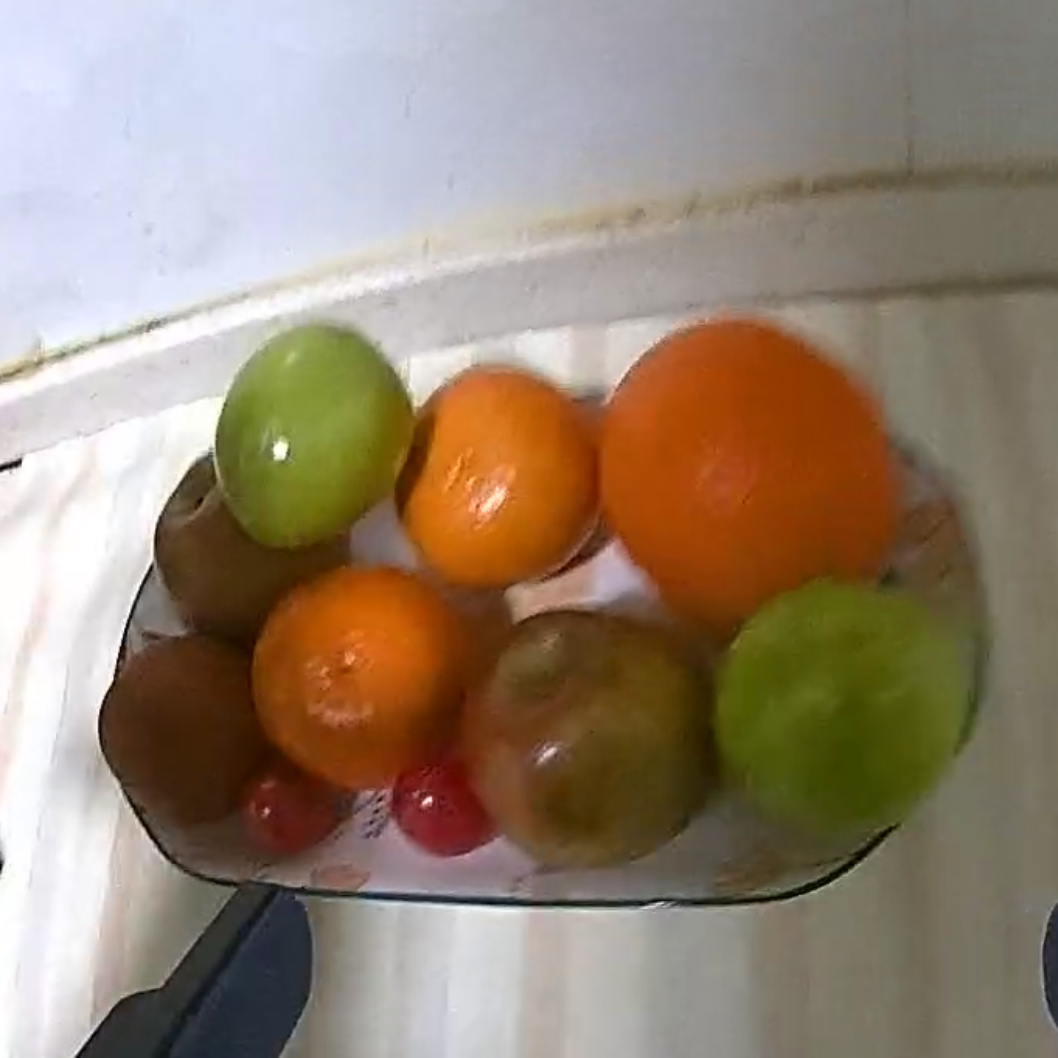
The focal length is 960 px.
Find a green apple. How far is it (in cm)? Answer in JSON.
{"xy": [313, 429], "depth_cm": 23.0}
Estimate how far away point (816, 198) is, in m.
0.300
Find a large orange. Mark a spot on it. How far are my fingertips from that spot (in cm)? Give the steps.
Where the fingertips would meet: at (682, 892), depth ≈ 12.9 cm
Large orange: at (744, 451), depth ≈ 22.2 cm
Ahead = object depth - fingertip depth = 22.2 - 12.9 = 9.3 cm
Right of the fingertips ≈ 1.5 cm
Down from the fingertips ≈ -7.8 cm
Straight-line distance = √(ahead² + right² + down²) = √(9.3² + 1.5² + (-7.8)²) = 12.2 cm
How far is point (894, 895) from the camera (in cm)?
24.3
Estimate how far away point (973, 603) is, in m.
0.244
